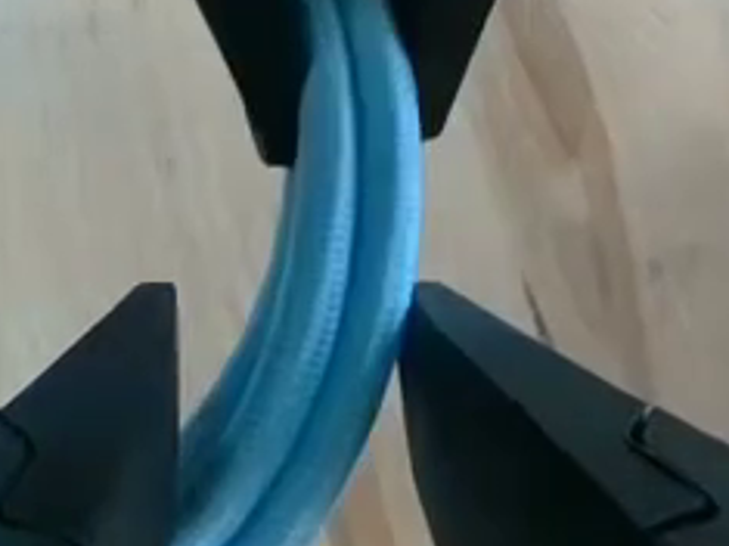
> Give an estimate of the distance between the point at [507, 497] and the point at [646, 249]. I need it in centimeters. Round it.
10 cm
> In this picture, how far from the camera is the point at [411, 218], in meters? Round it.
0.10 m
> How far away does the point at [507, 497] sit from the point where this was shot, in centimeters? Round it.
9 cm
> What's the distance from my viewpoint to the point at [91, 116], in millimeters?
168 mm
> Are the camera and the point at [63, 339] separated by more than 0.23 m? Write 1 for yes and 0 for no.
0
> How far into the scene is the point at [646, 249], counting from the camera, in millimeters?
182 mm
